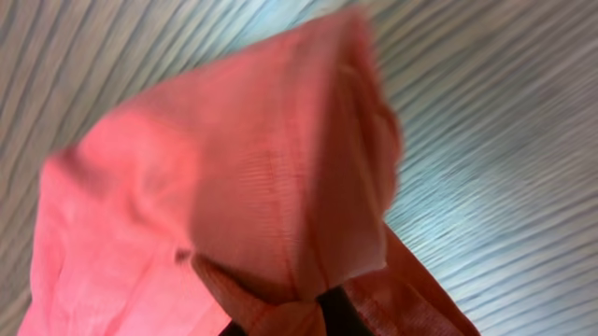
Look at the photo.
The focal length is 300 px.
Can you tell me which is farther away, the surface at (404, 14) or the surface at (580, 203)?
the surface at (580, 203)
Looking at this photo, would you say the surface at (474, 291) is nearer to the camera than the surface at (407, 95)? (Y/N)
N
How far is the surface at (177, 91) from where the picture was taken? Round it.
approximately 15cm
